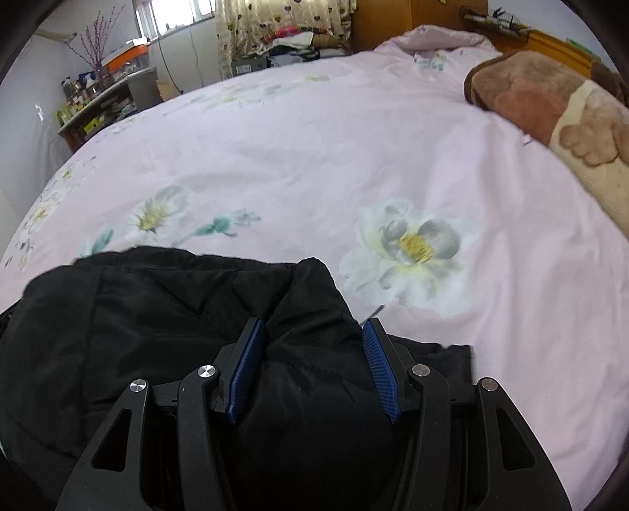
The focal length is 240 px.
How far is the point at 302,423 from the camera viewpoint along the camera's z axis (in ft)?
0.26

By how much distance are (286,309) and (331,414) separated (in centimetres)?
6.1

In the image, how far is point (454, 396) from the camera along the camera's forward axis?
0.210 feet

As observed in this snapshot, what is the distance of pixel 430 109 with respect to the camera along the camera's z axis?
31.8cm

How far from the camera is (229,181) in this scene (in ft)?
0.76

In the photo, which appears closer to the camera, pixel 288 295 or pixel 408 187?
pixel 288 295

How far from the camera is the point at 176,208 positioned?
217 millimetres

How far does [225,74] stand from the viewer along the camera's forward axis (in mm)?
1145

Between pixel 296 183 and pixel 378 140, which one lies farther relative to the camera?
pixel 378 140

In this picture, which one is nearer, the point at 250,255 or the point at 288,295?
the point at 288,295

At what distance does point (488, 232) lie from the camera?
0.523 feet

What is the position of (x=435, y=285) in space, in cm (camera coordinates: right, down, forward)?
(7.9, 1.6, 14.0)

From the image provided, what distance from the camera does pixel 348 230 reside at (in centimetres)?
17.5

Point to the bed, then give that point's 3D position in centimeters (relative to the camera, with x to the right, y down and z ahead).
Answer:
(354, 157), at (4.3, -10.7, 23.1)

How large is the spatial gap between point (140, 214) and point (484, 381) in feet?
1.05

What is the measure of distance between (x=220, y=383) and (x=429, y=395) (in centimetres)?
6.8

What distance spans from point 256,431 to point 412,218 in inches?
6.81

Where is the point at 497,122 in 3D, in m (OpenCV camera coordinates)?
(0.333, -0.251, 0.284)
